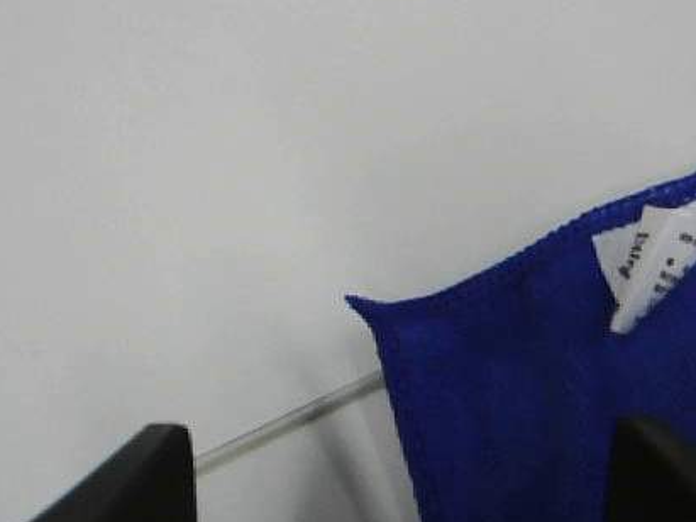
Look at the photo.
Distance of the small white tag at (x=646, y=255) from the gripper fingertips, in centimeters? Approximately 7.7 cm.
